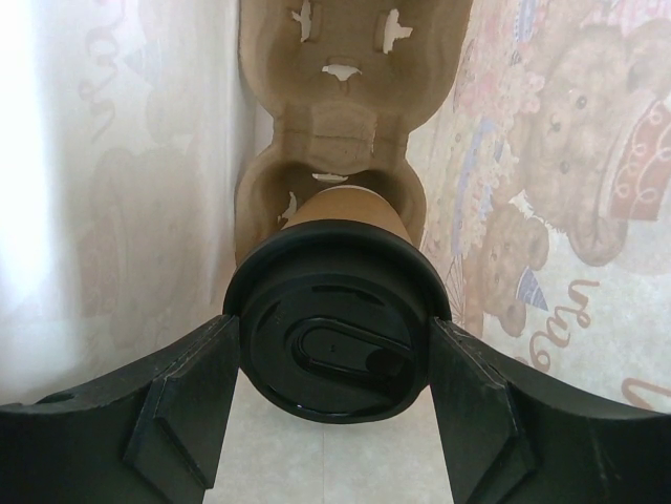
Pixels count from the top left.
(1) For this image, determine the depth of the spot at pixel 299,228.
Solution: 0.141m
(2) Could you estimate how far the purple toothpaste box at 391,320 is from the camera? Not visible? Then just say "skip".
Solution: skip
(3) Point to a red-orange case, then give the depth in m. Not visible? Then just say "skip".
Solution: skip
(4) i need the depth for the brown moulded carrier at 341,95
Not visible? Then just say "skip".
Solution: 0.190m
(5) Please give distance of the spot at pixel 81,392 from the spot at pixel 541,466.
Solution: 0.079m
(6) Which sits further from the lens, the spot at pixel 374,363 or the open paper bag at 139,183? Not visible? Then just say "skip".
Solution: skip
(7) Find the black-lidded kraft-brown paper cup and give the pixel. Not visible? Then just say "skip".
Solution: 346,215
